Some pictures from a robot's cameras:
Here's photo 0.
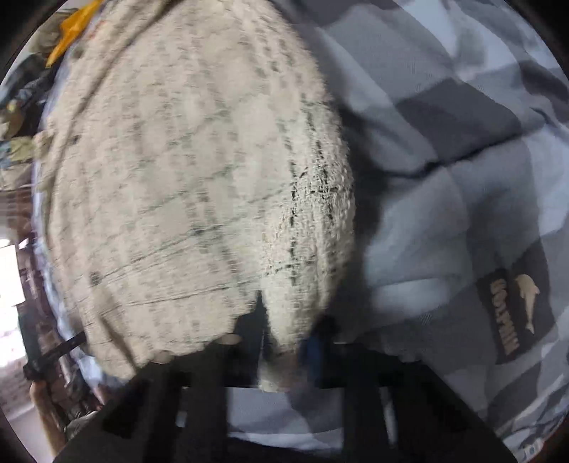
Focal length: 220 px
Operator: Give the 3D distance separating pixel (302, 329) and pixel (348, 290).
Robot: 4.2 cm
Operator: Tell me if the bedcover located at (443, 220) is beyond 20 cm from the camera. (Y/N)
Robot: N
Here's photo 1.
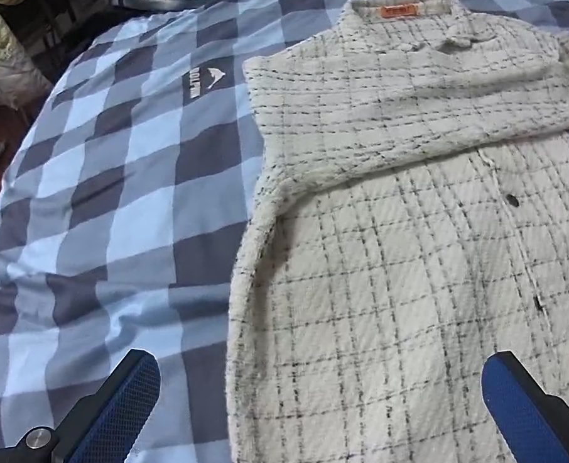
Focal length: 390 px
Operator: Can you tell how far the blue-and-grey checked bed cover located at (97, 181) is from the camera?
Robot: 44.3 cm
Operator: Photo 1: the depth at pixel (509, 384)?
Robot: 8.7 cm
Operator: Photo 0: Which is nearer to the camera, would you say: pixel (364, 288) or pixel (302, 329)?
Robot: pixel (302, 329)
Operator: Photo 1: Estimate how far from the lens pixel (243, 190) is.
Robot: 37.7 cm
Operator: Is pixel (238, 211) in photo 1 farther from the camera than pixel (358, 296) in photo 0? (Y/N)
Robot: Y
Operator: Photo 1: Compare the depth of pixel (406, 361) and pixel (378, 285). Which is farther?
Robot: pixel (378, 285)
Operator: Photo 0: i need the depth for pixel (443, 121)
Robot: 8.1 cm
